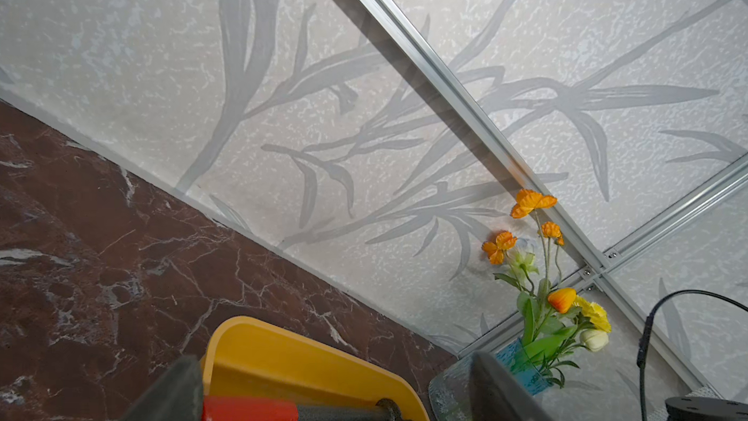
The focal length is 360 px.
Q: Which sits nearest the claw tips: the red grip located at x=232, y=416 or the shallow yellow plastic storage box located at x=260, y=360?
A: Go with the red grip.
